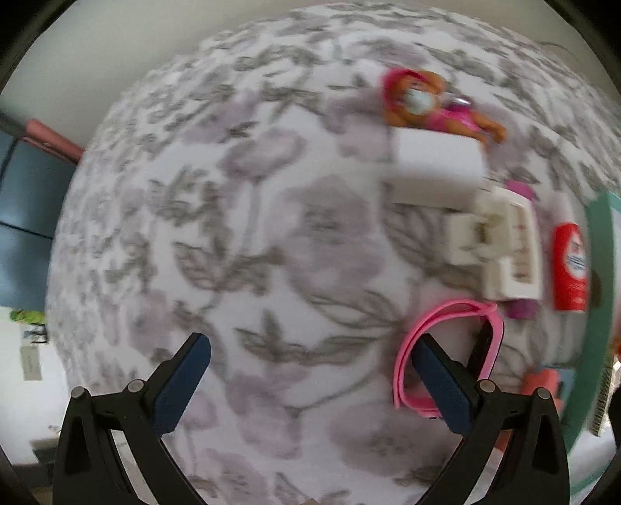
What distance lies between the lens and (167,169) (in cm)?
18.6

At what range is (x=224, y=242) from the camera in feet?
0.505

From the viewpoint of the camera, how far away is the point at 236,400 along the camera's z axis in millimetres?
134

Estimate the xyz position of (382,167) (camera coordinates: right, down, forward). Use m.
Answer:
(0.044, -0.060, 0.131)

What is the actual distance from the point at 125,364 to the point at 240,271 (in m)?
0.173

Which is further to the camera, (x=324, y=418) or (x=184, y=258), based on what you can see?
(x=184, y=258)

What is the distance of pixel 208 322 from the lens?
0.485 feet

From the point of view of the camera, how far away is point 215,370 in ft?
0.463

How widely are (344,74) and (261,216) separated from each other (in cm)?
13.8

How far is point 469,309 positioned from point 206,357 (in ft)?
0.438

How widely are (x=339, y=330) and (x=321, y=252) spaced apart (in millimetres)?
44

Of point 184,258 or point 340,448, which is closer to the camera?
point 340,448

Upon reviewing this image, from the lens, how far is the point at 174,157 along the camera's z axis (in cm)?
18.3

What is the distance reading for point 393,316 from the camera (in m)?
0.117

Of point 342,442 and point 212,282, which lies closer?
point 342,442

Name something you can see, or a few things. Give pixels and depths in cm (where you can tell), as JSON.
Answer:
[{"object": "pink band", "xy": [446, 350]}, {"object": "pink dog toy", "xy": [423, 103], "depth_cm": 10.0}, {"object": "white block", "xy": [439, 163], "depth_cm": 8.3}, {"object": "red bottle", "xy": [569, 268]}, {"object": "white clip", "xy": [501, 249], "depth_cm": 6.8}]

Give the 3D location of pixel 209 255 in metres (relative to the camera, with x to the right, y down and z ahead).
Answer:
(-0.070, -0.008, 0.156)

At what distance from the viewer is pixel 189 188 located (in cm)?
17.4
